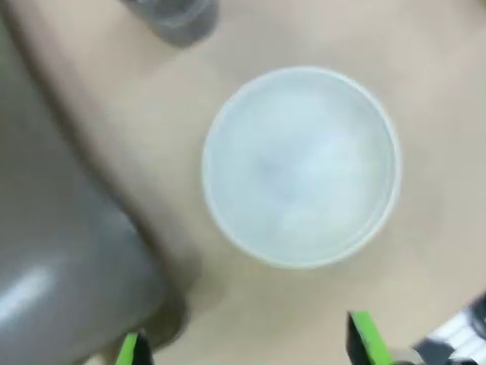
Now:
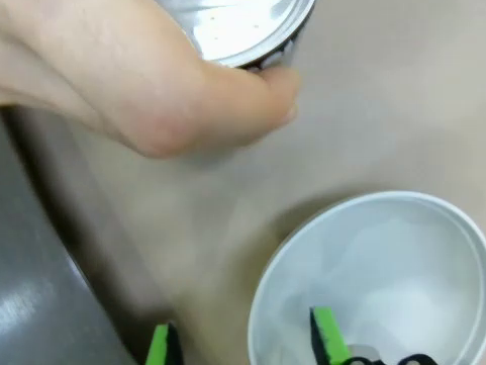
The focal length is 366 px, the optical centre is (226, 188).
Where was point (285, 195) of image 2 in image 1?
[210, 84]
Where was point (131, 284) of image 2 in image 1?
[104, 162]
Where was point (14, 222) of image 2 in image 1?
[18, 128]
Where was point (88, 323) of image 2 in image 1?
[74, 197]
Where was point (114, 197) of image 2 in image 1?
[89, 99]
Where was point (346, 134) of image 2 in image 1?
[252, 37]
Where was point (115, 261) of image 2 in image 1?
[92, 146]
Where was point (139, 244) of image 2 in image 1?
[108, 130]
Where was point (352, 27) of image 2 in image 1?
out of view
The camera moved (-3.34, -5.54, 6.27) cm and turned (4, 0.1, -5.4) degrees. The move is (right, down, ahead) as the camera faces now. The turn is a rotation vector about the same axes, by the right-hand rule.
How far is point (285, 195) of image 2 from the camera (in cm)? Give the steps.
Same point in image 1: (210, 84)
Lens distortion: small
Without the rotation = (210, 84) rotated by (-4, -0.1, 5.4) degrees = (218, 110)
Disparity in y = 110 - 195 = -85 px
Pixels from centre = 110 - 188 = -78 px
Depth = (focal length × move down - pixels from centre × move ahead) / disparity = (366 × (-5.54) - (-78) × 6.27) / (-85) = (-2027.64 - (-489.06)) / (-85) = -1538.58 / (-85) = 18.1 cm
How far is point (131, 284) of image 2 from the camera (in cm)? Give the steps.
Same point in image 1: (104, 162)
Lens distortion: small
Without the rotation = (104, 162) rotated by (-4, -0.1, 5.4) degrees = (106, 176)
Disparity in y = 176 - 284 = -108 px
Pixels from centre = 176 - 188 = -12 px
Depth = (focal length × move down - pixels from centre × move ahead) / disparity = (366 × (-5.54) - (-12) × 6.27) / (-108) = (-2027.64 - (-75.24)) / (-108) = -1952.4 / (-108) = 18.1 cm
